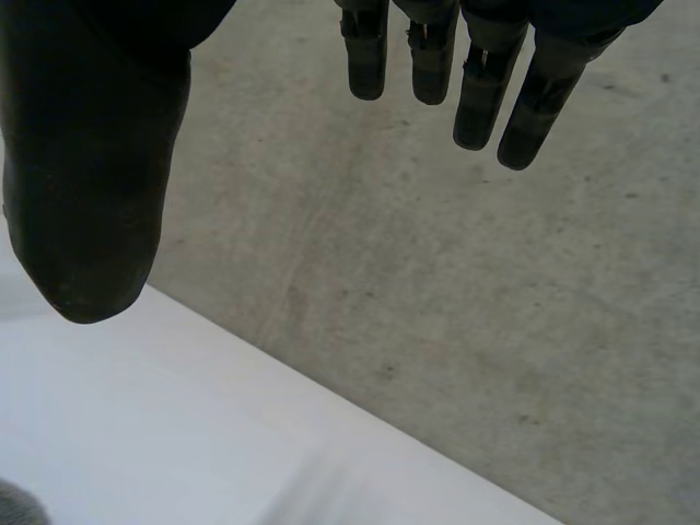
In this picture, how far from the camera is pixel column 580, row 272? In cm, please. Depth: 58.6 cm.
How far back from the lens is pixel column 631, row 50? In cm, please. About 55.8 cm.
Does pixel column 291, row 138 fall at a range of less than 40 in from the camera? yes
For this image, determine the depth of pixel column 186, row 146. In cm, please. 75.2 cm, roughly.
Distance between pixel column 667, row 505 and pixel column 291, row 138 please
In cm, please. The distance is about 74.4 cm.
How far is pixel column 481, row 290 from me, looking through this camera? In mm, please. Around 623 mm.
